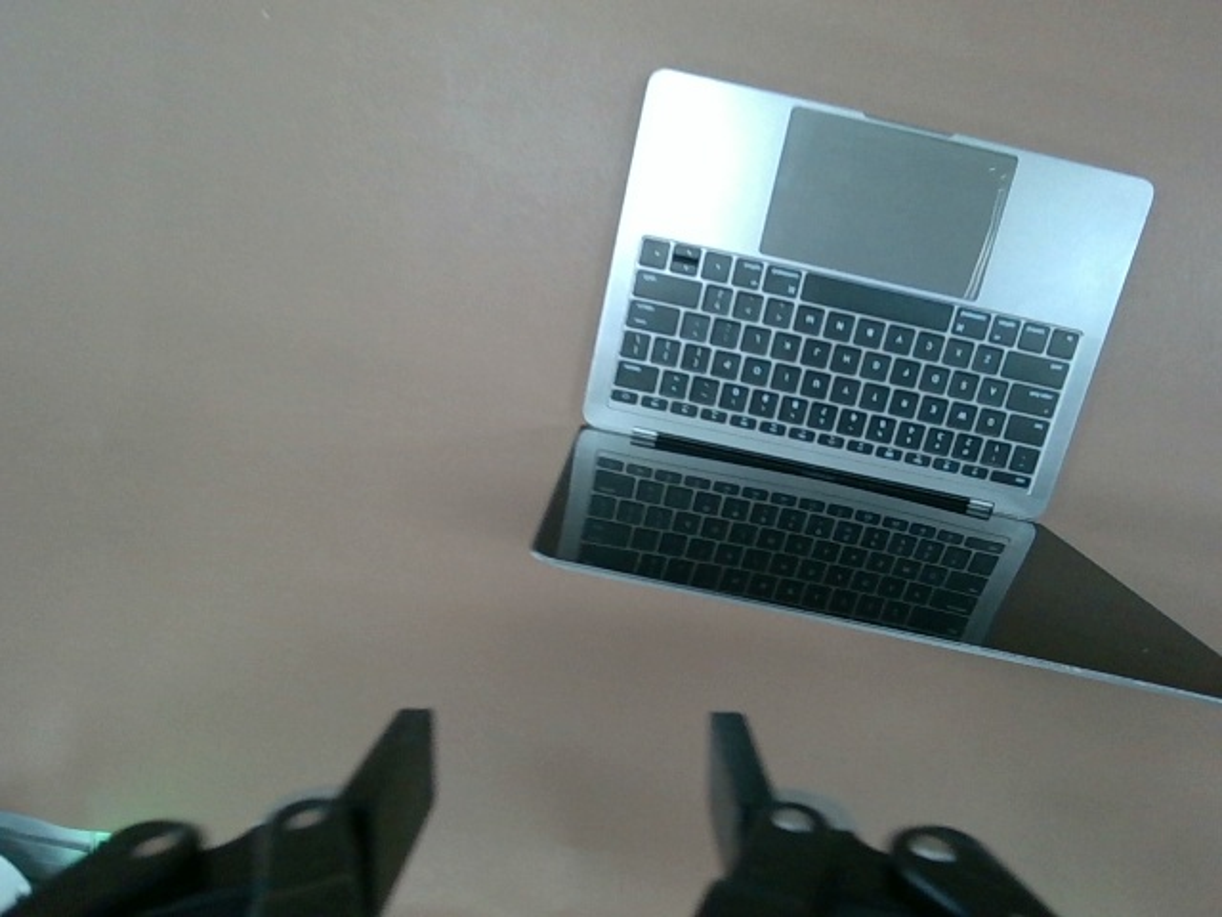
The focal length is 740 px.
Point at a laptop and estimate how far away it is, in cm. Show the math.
Location: (860, 300)
Endpoints: (613, 248), (1098, 356)
Span in pixels = √((1098 - 613)² + (356 - 248)²) = 497 px
Real span ≈ 30.3 cm
Depth = focal length · real span / span in pixels = 740 · 30.3 / 497 = 45.1 cm
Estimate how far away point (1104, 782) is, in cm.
51.4
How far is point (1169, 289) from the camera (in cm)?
44.4
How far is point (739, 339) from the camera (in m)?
0.45
